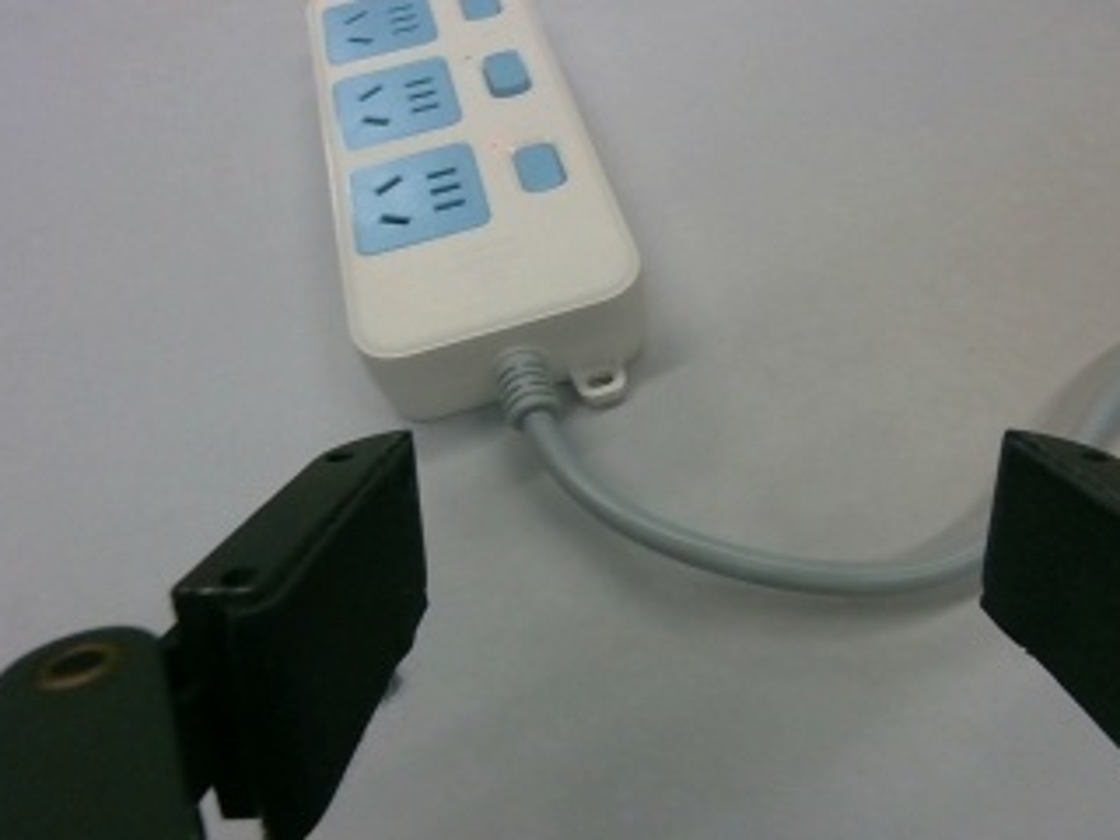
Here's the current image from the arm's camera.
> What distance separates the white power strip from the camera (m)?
0.191
